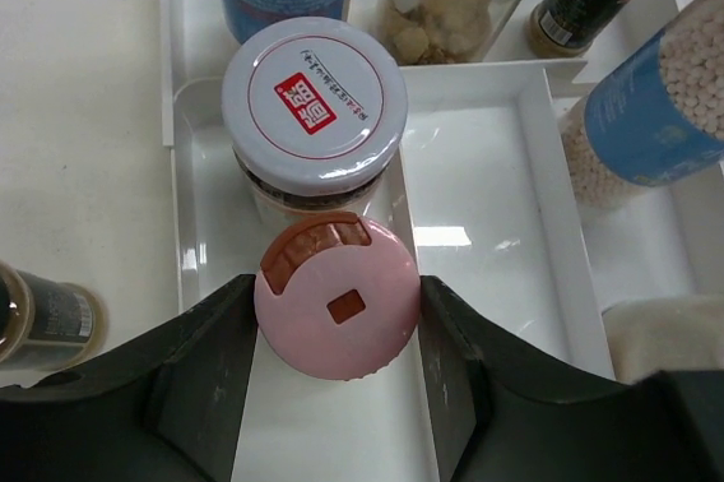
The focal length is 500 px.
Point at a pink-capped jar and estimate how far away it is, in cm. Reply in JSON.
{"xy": [338, 283], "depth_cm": 13.2}
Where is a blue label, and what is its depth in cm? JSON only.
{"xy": [255, 5], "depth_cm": 19.5}
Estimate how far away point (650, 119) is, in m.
0.194
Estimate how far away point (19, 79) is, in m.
0.257
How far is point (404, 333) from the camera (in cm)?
13.4
